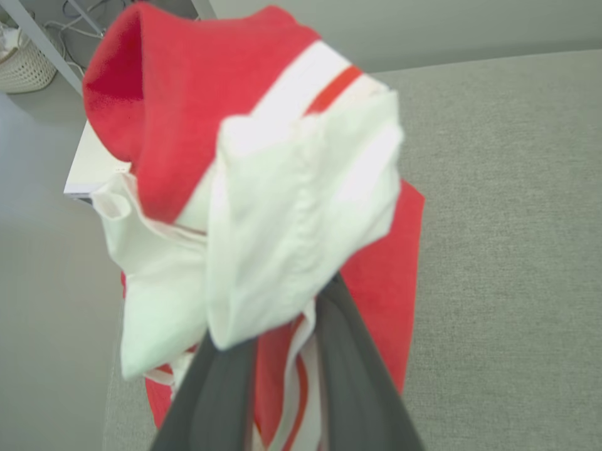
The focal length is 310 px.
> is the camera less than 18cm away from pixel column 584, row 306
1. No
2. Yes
1
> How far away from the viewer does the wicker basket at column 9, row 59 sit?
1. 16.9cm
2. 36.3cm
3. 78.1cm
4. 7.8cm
3
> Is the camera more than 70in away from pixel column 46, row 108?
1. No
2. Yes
1
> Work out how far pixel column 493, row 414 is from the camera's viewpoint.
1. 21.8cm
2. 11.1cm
1
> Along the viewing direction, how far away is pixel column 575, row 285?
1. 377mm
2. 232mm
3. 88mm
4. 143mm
2
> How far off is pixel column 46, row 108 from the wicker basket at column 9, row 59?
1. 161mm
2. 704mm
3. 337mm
1
